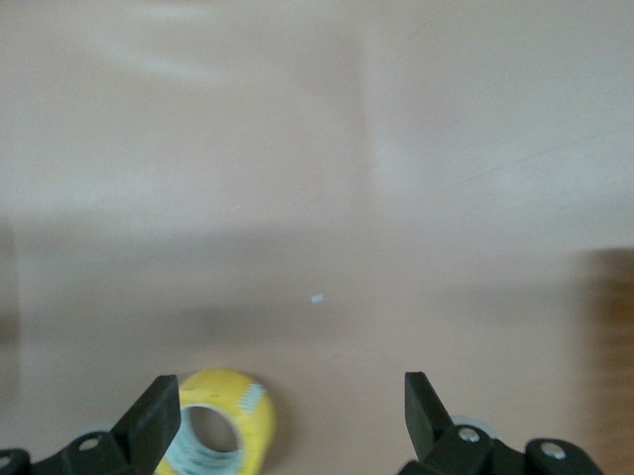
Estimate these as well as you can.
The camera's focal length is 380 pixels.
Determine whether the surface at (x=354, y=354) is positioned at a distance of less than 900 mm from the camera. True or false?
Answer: true
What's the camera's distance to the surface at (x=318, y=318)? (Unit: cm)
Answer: 37.4 cm
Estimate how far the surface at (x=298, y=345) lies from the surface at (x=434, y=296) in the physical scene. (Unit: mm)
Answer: 140 mm
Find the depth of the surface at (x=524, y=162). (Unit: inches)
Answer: 13.4 in
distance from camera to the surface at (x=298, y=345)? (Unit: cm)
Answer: 37.9 cm
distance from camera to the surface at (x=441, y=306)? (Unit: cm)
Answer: 35.7 cm
